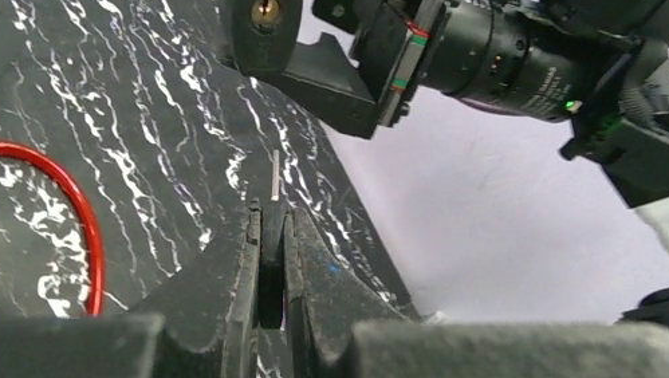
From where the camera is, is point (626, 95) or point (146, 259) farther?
point (146, 259)

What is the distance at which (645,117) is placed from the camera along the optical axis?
321 millimetres

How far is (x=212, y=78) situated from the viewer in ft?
2.62

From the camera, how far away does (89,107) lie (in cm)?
62.3

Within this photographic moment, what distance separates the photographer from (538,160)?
813mm

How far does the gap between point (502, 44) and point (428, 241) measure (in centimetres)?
63.9

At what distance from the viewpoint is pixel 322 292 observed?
0.09 m

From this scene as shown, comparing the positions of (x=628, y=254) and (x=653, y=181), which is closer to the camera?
(x=653, y=181)

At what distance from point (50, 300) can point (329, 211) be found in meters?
0.44

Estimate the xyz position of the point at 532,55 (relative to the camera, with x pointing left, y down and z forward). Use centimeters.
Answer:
(-10.5, -7.1, 31.4)

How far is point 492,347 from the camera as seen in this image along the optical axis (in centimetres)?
3.4

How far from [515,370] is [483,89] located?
0.30m

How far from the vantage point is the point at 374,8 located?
1.047ft

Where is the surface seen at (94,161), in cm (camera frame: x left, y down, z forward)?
(25.8, -2.9, 60.1)

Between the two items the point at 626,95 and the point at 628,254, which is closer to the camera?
the point at 626,95

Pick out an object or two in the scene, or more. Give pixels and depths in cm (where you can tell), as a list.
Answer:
- key (275,172)
- keyhole (266,8): 23.2 cm

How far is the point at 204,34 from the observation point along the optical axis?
0.83 m

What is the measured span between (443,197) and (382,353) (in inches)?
34.53
